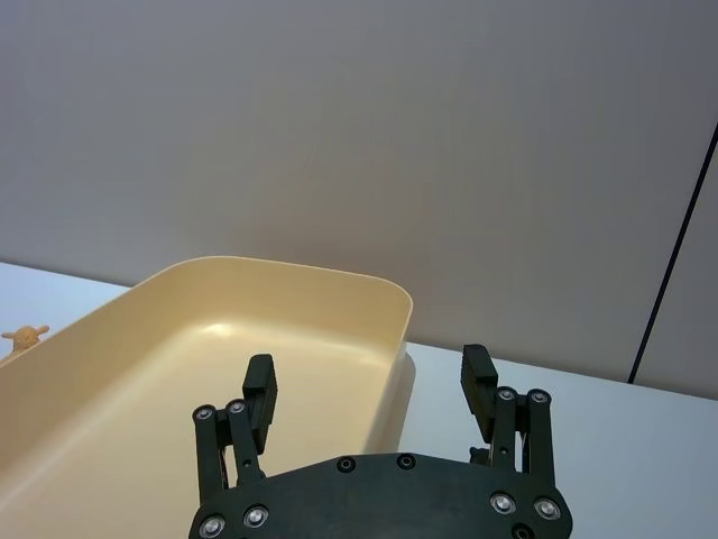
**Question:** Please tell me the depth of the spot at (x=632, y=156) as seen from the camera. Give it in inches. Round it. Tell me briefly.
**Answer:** 13 in.

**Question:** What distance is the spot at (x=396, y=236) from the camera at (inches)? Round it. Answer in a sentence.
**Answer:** The spot at (x=396, y=236) sits about 17 in away.

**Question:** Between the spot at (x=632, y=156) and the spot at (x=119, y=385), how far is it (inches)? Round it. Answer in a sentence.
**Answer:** It comes to 18 in.

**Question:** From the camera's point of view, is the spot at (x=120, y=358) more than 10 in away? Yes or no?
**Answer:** yes

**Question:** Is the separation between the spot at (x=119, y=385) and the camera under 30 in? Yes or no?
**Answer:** yes

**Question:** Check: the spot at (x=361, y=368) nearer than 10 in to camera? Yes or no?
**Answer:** no

